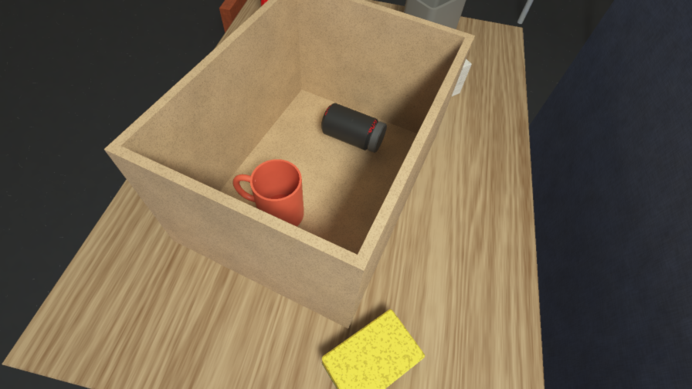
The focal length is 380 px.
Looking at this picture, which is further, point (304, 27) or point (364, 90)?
point (364, 90)

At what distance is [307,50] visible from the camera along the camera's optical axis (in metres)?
0.686

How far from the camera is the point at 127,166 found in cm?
40.3

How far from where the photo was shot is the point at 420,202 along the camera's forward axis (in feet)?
2.112

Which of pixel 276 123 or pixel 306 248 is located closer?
pixel 306 248

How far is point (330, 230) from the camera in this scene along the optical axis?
1.974 ft

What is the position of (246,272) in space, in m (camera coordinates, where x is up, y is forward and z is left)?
(-0.109, 0.529, 0.140)

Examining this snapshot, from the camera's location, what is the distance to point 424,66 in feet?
1.986

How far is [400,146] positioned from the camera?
70.6 cm

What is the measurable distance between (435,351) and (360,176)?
0.305m

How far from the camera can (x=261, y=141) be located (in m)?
0.692

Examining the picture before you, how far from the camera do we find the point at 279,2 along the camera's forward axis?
0.570m

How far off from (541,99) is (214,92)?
1.648m

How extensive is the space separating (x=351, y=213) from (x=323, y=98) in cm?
27.3

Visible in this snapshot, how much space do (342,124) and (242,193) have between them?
0.209 metres

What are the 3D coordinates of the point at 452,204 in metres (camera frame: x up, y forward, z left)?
(-0.018, 0.645, -0.184)

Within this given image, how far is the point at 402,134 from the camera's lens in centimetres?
72.2

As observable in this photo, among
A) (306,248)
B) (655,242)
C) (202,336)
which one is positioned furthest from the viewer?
(655,242)

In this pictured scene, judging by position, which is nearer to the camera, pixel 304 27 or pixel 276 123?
pixel 304 27

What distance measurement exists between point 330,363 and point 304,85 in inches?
20.71

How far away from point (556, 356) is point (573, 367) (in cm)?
6.3

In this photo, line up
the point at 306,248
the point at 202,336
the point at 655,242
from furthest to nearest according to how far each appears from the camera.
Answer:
1. the point at 655,242
2. the point at 202,336
3. the point at 306,248

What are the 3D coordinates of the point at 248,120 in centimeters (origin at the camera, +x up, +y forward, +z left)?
(12.4, 62.2, 16.2)
